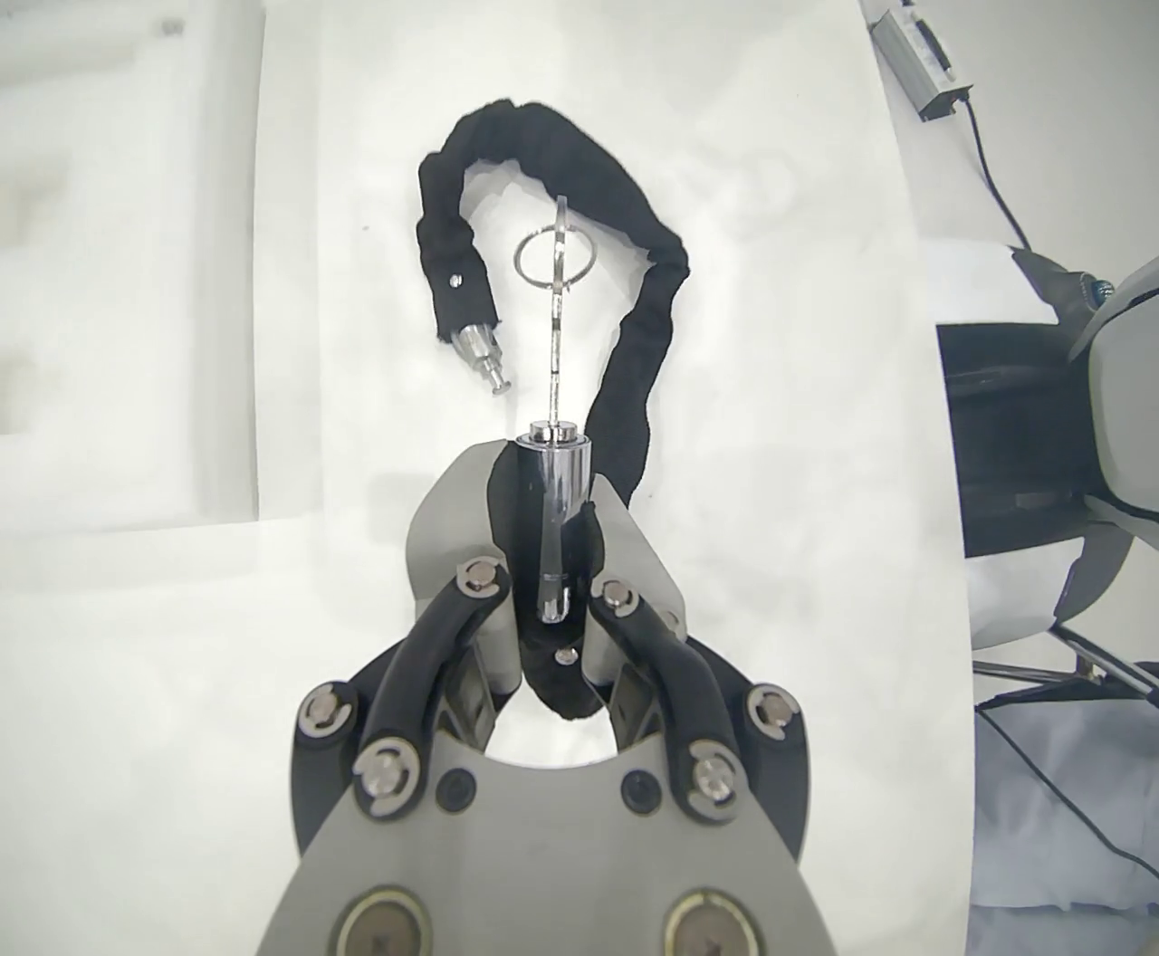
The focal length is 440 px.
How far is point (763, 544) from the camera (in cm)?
24.2
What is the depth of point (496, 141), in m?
0.219
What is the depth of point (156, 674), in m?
0.203
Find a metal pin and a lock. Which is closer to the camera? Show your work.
Metal pin: pixel (481, 356), depth ~ 22.3 cm
Lock: pixel (552, 480), depth ~ 10.7 cm
Comparison: 10.7 < 22.3
Closer: lock
